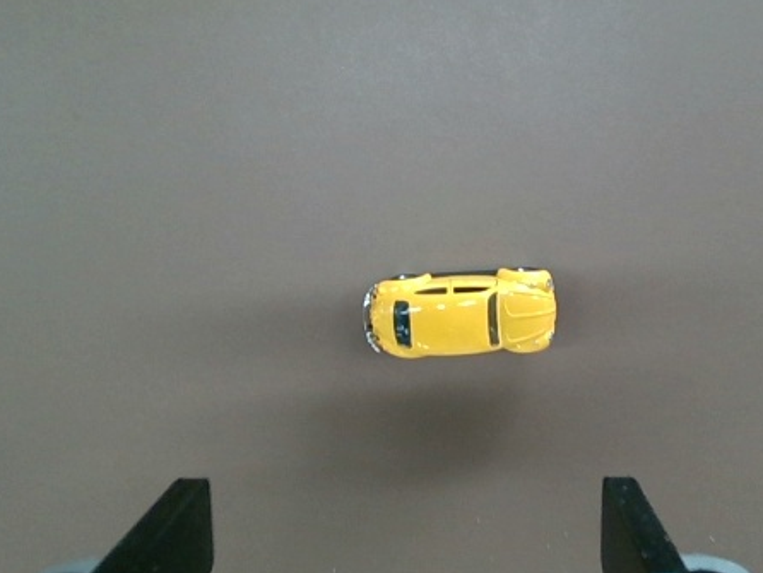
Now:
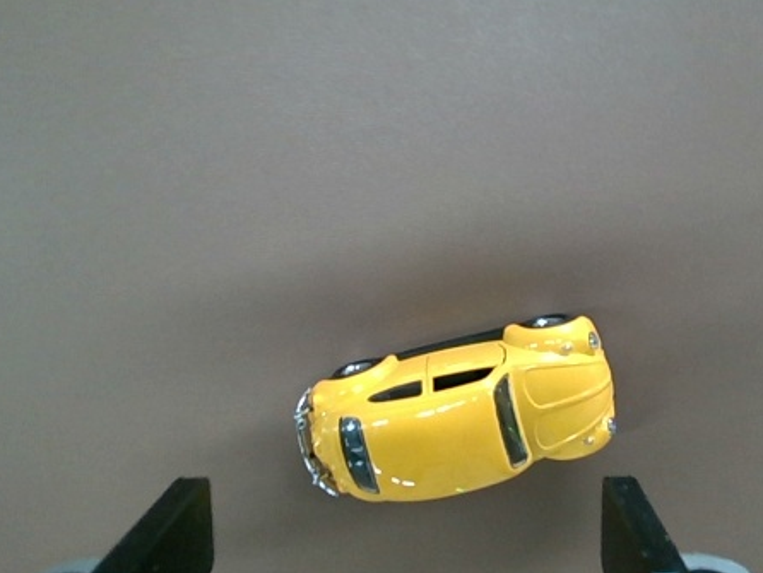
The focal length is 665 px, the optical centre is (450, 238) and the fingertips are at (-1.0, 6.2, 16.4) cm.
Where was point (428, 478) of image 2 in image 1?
[440, 345]
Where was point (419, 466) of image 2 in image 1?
[437, 336]
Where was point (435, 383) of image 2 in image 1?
[454, 289]
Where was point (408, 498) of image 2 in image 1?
[424, 354]
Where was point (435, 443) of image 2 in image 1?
[448, 324]
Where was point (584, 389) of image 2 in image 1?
[538, 310]
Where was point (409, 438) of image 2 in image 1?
[434, 319]
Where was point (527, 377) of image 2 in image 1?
[507, 296]
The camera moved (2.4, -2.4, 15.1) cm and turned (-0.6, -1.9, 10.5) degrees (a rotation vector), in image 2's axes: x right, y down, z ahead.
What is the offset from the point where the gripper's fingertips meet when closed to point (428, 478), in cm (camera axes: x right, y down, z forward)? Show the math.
Same point in image 1: (440, 345)
Lens distortion: small
Without the rotation = (440, 345) rotated by (0.6, 1.9, -10.5) degrees = (481, 336)
Disparity in y = 336 − 478 = -142 px
Pixels from centre = 336 − 238 = 98 px
Depth = (focal length × move down − pixels from centre × move ahead) ÷ disparity = (665 × (-2.4) − 98 × 15.1) ÷ (-142) = (-1596 − 1479.8) ÷ (-142) = -3075.8 ÷ (-142) = 21.7 cm
Right of the camera = (x − centre x) × depth ÷ focal length = (428 − 450) × 21.7 ÷ 665 = -0.7 cm
Down from the camera = (y − centre y) × depth ÷ focal length = (478 − 238) × 21.7 ÷ 665 = 7.8 cm
Offset = (right, down, depth) − fingertips = (-0.7, 7.8, 21.7) − (-1.0, 6.2, 16.4) = (0.3, 1.6, 5.3) cm
Between the fingers? no
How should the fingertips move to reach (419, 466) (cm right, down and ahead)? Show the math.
Same point in image 1: (437, 336)
Lens distortion: small
Without the rotation = (437, 336) rotated by (0.6, 1.9, -10.5) degrees = (476, 328)
Disparity in y = 328 − 466 = -138 px
Pixels from centre = 328 − 238 = 90 px
Depth = (focal length × move down − pixels from centre × move ahead) ÷ disparity = (665 × (-2.4) − 90 × 15.1) ÷ (-138) = (-1596 − 1359) ÷ (-138) = -2955 ÷ (-138) = 21.4 cm
Right of the camera = (x − centre x) × depth ÷ focal length = (419 − 450) × 21.4 ÷ 665 = -1.0 cm
Down from the camera = (y − centre y) × depth ÷ focal length = (466 − 238) × 21.4 ÷ 665 = 7.3 cm
Offset = (right, down, depth) − fingertips = (-1.0, 7.3, 21.4) − (-1.0, 6.2, 16.4) = (0.0, 1.1, 5.0) cm
Between the fingers? no
